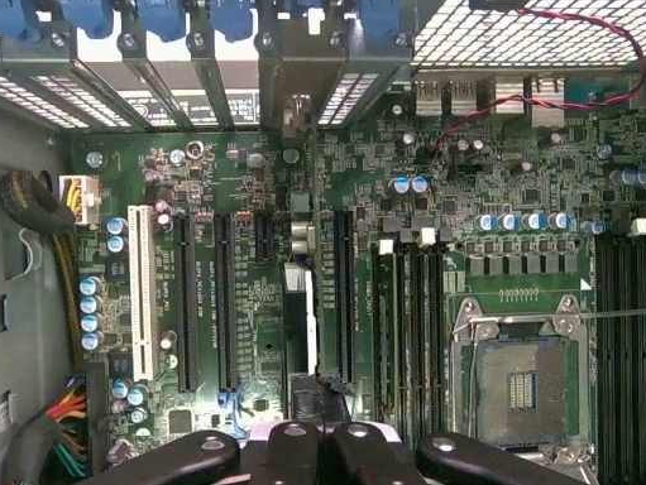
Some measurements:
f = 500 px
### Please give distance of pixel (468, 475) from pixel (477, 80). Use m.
0.200 meters

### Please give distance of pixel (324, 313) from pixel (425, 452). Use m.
0.159 meters

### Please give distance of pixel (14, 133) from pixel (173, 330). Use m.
0.117 meters

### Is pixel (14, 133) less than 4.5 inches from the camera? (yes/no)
no

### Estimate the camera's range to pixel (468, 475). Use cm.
9.5 centimeters

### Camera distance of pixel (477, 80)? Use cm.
24.5 centimeters

